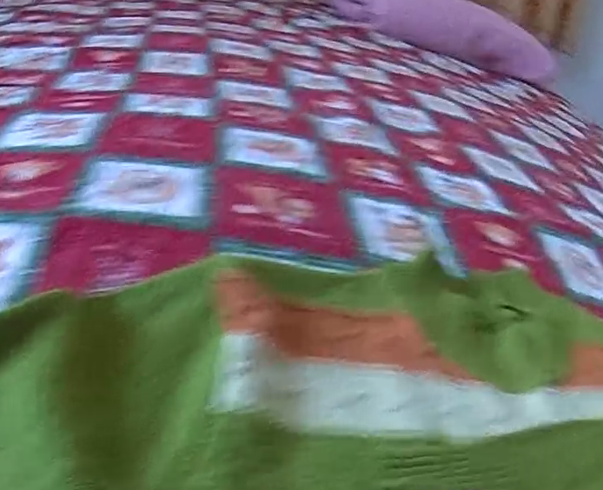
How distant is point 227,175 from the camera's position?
15.00 inches

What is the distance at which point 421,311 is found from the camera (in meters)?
0.293

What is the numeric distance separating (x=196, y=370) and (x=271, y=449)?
48mm

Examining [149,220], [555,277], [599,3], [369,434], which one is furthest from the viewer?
[599,3]

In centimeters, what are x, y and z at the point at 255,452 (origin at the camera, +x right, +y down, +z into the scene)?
(-1.7, 7.9, 19.1)

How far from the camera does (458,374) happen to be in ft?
0.871

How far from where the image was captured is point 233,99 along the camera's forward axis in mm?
568

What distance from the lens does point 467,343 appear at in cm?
28.5

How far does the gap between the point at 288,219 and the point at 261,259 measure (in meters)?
0.078

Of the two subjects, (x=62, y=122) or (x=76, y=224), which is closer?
(x=76, y=224)

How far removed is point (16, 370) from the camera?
18.2cm

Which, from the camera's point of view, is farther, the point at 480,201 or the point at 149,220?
the point at 480,201

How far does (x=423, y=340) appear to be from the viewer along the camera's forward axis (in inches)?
10.99

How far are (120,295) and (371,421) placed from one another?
133 mm

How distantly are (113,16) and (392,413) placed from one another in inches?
36.26

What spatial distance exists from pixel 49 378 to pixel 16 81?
0.466 metres

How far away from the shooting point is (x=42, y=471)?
0.152m

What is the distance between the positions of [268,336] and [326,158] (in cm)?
25.2

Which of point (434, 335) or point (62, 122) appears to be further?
point (62, 122)

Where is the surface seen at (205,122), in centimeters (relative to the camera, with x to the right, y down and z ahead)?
(-8.3, -11.3, 46.8)

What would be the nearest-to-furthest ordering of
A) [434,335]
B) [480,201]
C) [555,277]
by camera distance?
[434,335] → [555,277] → [480,201]

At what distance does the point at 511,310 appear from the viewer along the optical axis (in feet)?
1.067

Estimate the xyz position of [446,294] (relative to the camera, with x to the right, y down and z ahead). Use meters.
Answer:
(0.088, 0.027, 0.313)
